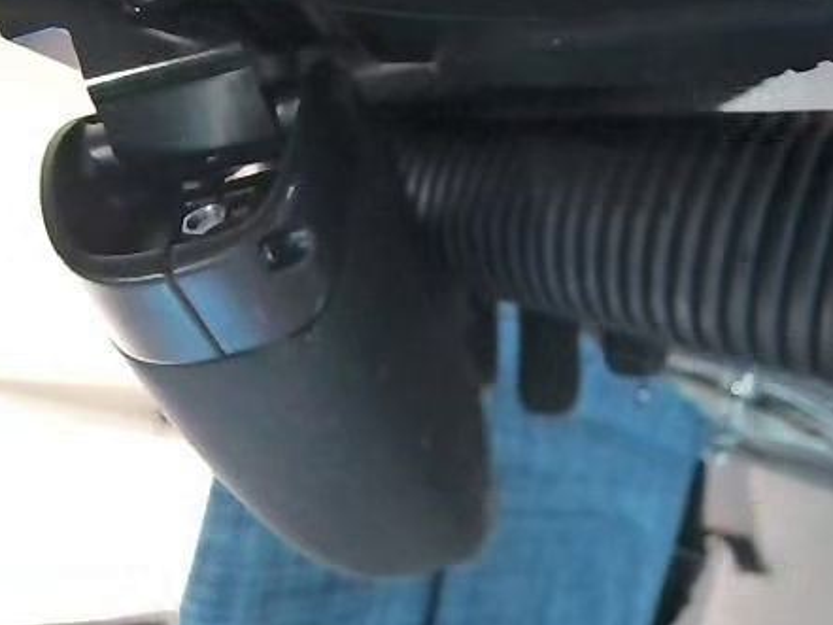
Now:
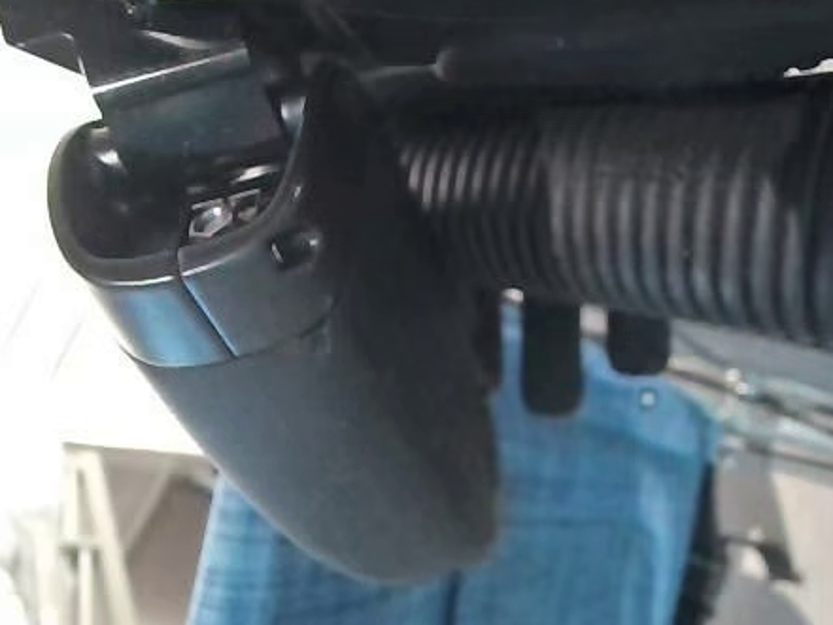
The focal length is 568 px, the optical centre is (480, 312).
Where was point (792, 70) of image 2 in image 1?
on the gripper
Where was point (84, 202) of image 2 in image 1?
on the gripper
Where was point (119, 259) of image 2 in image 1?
on the gripper
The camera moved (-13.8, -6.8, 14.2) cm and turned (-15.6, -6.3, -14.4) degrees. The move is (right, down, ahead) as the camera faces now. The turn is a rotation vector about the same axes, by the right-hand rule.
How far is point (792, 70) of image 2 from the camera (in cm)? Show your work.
In image 1: it moves with the camera, so can't triangulate
Estimated depth ~ 6.5 cm
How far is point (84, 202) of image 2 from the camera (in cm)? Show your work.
In image 1: it moves with the camera, so can't triangulate
Estimated depth ~ 6.0 cm
